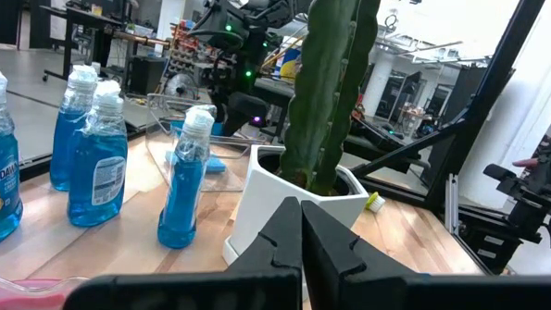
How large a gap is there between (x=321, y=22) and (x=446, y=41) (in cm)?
474.0

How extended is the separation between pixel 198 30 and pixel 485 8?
4.670 meters

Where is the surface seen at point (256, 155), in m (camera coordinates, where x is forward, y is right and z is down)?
(0.309, -0.019, 0.000)

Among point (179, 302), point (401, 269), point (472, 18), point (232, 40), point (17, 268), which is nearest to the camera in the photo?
point (179, 302)

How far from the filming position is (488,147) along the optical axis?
3367 mm

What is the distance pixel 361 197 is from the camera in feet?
0.942

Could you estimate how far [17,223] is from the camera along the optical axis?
31.9cm

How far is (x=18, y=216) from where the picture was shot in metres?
0.320

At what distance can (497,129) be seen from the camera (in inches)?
130.79

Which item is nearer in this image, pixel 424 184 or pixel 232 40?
pixel 232 40

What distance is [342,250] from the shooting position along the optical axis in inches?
2.68

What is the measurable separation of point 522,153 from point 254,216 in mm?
3678

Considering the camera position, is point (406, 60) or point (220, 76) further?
point (406, 60)

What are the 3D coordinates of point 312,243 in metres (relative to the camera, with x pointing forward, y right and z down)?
(0.081, 0.010, 0.024)

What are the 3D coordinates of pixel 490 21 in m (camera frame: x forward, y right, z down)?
(3.843, 2.764, -1.715)

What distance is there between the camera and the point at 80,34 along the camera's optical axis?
149.07 inches

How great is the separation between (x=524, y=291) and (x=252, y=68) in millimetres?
544

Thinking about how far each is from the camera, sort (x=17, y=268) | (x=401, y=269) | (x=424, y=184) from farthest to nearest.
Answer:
(x=424, y=184)
(x=17, y=268)
(x=401, y=269)

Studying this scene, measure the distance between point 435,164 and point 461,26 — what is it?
4.170 metres

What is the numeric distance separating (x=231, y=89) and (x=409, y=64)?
450.3cm

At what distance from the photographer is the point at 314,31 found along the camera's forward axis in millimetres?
275

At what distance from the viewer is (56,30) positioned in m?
4.237

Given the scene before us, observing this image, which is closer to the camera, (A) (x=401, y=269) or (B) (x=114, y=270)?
(A) (x=401, y=269)
